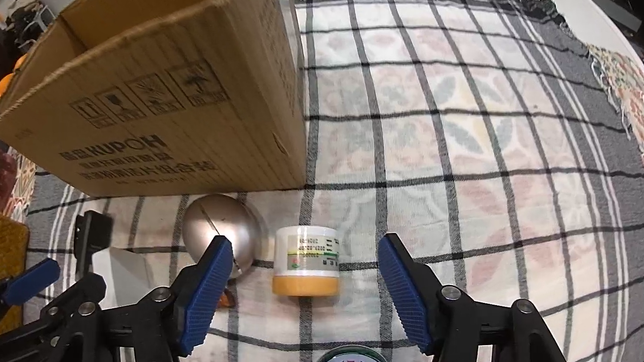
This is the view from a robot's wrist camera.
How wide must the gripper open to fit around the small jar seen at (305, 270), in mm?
36
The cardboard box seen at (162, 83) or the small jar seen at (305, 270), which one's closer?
cardboard box
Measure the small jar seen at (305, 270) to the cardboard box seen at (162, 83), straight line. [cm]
11.2
